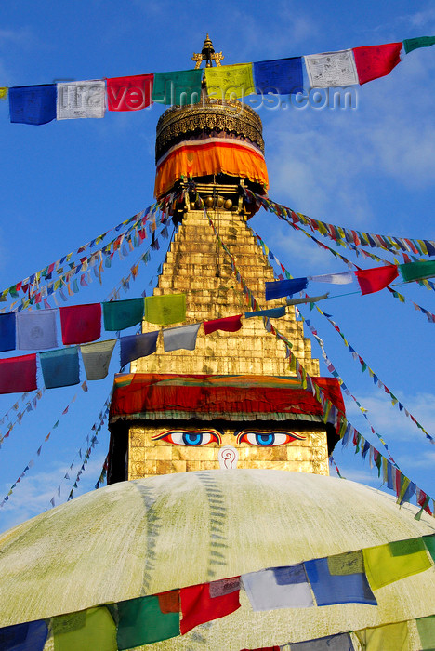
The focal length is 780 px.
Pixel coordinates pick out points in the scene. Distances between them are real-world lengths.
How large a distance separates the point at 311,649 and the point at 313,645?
3cm

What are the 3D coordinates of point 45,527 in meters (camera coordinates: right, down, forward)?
(-1.66, 1.95, 7.52)

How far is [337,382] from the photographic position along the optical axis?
10648 mm

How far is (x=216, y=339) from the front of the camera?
35.5ft

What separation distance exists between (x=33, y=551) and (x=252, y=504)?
2011 mm

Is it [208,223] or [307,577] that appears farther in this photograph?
[208,223]

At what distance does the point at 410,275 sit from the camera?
7414mm

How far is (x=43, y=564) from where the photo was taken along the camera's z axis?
672cm

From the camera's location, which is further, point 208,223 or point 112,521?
point 208,223

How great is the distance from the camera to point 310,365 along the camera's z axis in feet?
35.6

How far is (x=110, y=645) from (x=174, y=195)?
935cm

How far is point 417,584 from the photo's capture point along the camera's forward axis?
646cm

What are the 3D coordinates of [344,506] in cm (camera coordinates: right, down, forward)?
(118, 168, 727)

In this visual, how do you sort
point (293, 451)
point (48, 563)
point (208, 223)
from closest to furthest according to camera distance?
1. point (48, 563)
2. point (293, 451)
3. point (208, 223)

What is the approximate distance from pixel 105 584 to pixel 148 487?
5.61ft

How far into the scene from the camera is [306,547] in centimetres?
655

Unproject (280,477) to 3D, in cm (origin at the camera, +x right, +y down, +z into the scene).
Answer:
(64, 155, 796)

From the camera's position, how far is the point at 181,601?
5477mm

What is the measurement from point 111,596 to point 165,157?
9.67 meters

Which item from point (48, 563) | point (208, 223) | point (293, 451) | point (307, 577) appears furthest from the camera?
point (208, 223)

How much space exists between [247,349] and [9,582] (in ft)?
16.7

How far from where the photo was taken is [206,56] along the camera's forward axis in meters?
15.1
